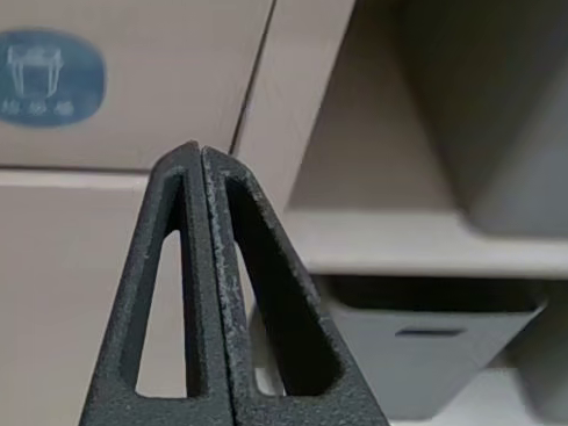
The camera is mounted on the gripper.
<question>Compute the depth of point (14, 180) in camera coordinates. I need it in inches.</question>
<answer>The distance from the camera to point (14, 180) is 23.2 inches.</answer>
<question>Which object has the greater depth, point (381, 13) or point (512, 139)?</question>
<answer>Depth comparison of point (381, 13) and point (512, 139): the farther is point (381, 13).</answer>
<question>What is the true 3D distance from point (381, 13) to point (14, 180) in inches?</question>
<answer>The direct distance between point (381, 13) and point (14, 180) works out to 24.5 inches.</answer>
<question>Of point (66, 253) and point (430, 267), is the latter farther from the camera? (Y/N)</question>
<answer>Y.</answer>
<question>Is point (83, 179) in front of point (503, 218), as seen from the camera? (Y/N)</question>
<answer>Y.</answer>
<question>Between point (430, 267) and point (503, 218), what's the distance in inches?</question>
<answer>The direct distance between point (430, 267) and point (503, 218) works out to 3.3 inches.</answer>
